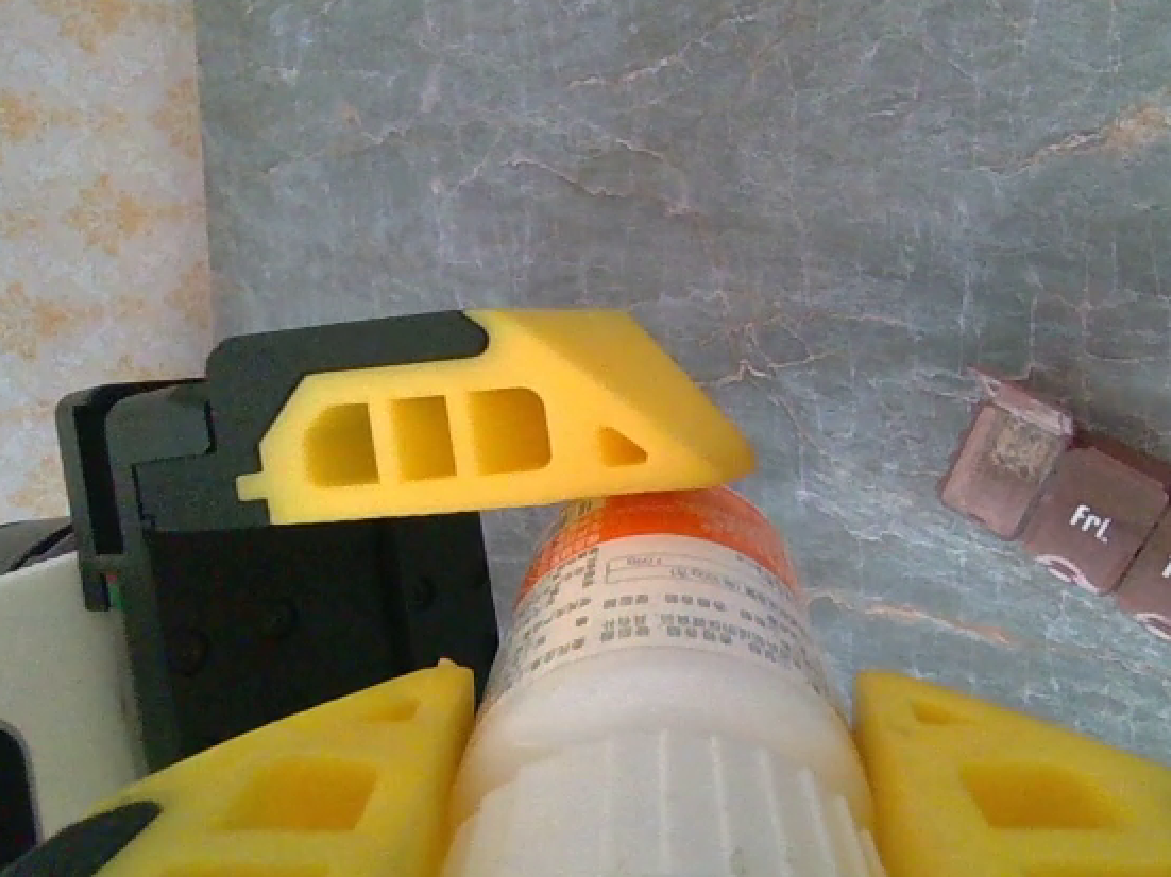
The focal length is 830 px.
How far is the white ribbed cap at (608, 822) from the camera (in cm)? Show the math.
True size ≈ 3.2 cm
Endpoints: (464, 822), (853, 822)
Apparent size = 853 − 464 = 389 px
Distance from the camera = focal length × true size ÷ apparent size = 830 × 3.2 ÷ 389 = 6.8 cm
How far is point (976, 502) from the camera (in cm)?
25.2
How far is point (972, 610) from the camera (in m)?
0.287
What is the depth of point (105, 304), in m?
0.623
